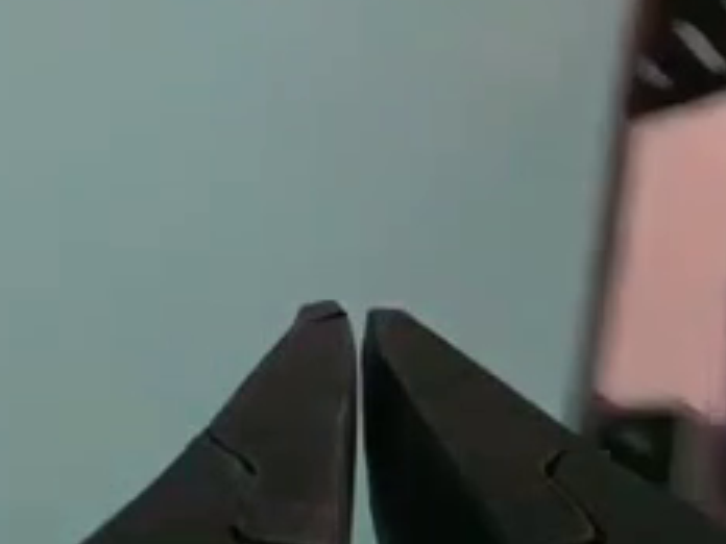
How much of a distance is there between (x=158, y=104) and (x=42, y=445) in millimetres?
102

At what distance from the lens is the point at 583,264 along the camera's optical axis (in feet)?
1.449

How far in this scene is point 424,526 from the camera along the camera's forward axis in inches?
3.30

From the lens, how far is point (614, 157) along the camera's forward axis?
0.478m

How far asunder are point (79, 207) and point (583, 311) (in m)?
0.240

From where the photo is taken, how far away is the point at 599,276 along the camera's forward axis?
0.456 metres

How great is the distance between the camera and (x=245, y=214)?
1.007 feet

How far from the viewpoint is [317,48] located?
0.344m

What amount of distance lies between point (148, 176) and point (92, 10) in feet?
0.164

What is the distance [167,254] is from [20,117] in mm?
57

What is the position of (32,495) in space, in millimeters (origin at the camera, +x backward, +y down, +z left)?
(-242, 53, 80)

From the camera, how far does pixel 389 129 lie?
1.201 ft

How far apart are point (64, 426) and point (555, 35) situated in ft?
1.004

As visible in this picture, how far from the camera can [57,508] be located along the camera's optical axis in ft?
0.810

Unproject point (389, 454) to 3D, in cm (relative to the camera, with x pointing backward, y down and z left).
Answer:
(-9.1, 1.6, -0.2)

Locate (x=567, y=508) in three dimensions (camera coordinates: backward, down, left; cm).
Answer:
(-6.7, 1.5, -1.3)

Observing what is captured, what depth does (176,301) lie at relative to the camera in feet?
0.927
